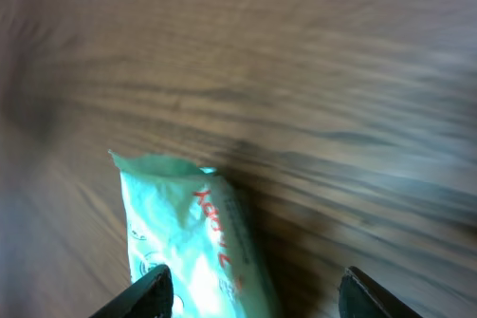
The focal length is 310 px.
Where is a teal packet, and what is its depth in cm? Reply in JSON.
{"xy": [186, 224], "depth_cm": 13.1}
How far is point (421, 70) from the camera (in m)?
0.111
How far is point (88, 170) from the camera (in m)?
0.265
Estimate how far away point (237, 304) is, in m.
0.124
